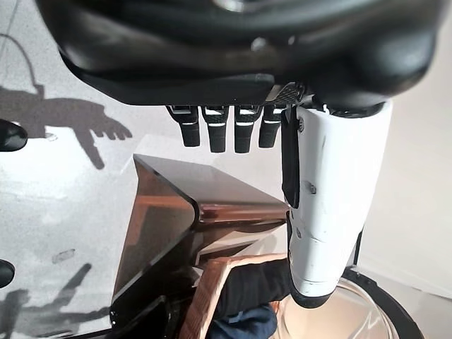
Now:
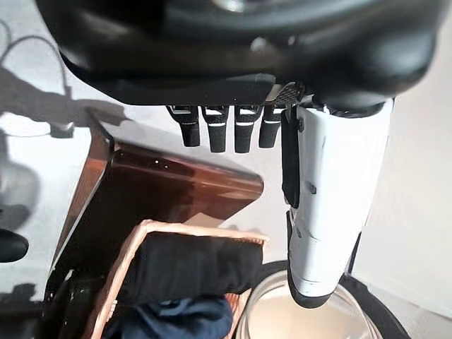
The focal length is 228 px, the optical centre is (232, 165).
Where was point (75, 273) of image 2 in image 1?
[168, 298]
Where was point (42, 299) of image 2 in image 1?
[106, 318]
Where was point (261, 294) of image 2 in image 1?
hidden
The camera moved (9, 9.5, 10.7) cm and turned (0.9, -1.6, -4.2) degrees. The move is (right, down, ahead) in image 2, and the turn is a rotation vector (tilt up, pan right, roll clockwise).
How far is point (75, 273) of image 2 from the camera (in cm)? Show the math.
In image 1: (168, 298)
Lens distortion: small
Corrected for the turn = (168, 298) rotated by (-0.9, 1.6, 4.2) degrees = (165, 297)
Shift in x = 165 − 75 = 90 px
Pixels from centre = 165 − 232 = -67 px
Depth = (focal length × move right − pixels from centre × move ahead) ÷ shift = (228 × 9 − (-67) × 10.7) ÷ 90 = (2052 − (-716.9)) ÷ 90 = 2768.9 ÷ 90 = 30.8 cm
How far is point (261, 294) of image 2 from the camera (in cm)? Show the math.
In image 1: hidden, so can't triangulate
Estimated depth ≈ 49.3 cm
